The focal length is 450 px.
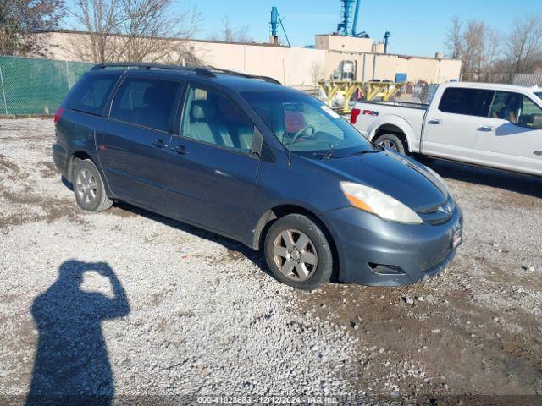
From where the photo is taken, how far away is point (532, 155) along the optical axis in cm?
742

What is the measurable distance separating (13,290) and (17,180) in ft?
13.3

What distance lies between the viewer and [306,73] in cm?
4084

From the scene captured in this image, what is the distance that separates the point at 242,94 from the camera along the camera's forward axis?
444 centimetres

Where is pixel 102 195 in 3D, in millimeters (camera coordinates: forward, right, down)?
(5695, -2134, -91)

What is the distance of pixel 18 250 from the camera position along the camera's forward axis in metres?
4.70

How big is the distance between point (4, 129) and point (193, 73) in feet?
32.0

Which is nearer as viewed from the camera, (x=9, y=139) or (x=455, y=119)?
(x=455, y=119)

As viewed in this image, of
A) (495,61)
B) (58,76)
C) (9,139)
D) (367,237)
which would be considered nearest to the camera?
(367,237)

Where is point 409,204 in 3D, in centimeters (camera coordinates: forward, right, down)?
(380, 117, 1)

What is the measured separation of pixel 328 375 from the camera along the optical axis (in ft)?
9.94

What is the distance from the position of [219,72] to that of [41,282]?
295 cm

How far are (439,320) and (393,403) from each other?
1.14 meters

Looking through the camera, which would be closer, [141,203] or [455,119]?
[141,203]

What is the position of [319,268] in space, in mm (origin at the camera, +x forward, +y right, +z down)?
(3844, 415, 559)

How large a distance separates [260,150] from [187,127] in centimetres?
95

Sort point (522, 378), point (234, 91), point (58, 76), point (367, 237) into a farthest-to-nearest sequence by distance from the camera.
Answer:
point (58, 76) → point (234, 91) → point (367, 237) → point (522, 378)

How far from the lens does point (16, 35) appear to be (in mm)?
20828

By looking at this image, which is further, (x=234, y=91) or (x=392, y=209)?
(x=234, y=91)

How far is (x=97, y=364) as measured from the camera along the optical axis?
2998 mm

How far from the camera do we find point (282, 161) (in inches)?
158

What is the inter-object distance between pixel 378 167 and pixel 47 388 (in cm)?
318

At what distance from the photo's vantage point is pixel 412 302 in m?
3.97
